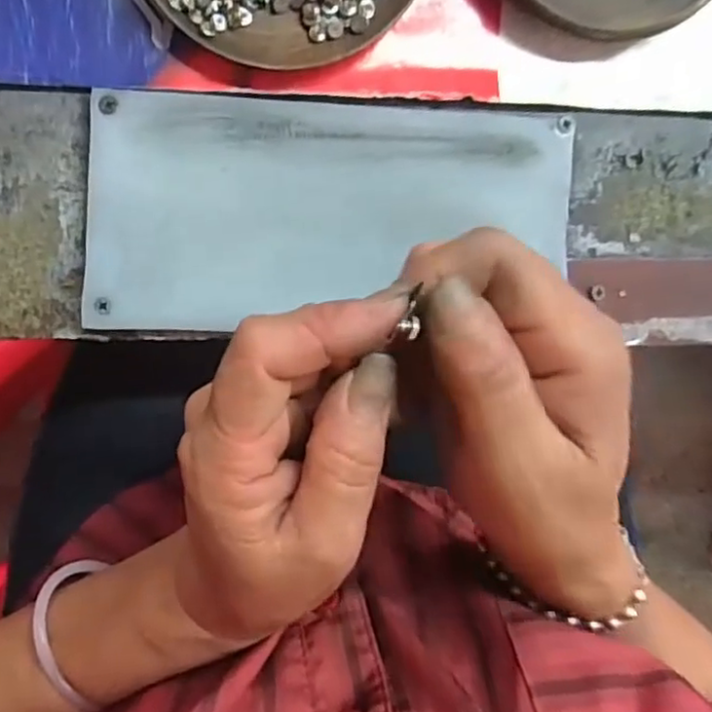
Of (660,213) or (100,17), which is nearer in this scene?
(100,17)

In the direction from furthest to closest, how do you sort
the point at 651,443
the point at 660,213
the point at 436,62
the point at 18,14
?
the point at 651,443 → the point at 660,213 → the point at 436,62 → the point at 18,14

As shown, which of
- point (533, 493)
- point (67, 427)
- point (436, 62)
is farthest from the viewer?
point (67, 427)

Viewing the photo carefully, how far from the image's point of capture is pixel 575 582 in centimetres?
23.3

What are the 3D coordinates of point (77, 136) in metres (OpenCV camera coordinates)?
(-0.112, -0.088, 0.239)

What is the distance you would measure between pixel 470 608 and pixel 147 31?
0.845 ft

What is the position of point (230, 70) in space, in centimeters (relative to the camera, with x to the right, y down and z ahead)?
(-5.0, -11.4, 24.5)

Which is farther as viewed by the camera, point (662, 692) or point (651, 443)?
point (651, 443)

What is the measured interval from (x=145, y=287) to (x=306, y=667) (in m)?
0.156

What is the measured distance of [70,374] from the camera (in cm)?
38.4

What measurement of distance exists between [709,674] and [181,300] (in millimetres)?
284

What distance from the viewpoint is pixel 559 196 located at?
28.4 cm

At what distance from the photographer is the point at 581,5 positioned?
27.0cm

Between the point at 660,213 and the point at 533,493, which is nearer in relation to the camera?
the point at 533,493

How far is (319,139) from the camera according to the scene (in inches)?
10.04

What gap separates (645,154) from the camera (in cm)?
30.0

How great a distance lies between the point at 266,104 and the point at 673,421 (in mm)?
1034

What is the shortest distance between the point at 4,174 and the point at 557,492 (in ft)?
0.737

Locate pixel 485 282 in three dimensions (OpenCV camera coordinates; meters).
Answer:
(0.034, -0.021, 0.188)

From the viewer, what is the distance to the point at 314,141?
0.255 m

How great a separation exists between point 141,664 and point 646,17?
318mm

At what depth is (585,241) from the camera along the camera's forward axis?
301 millimetres

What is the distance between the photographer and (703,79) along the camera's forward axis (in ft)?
0.964
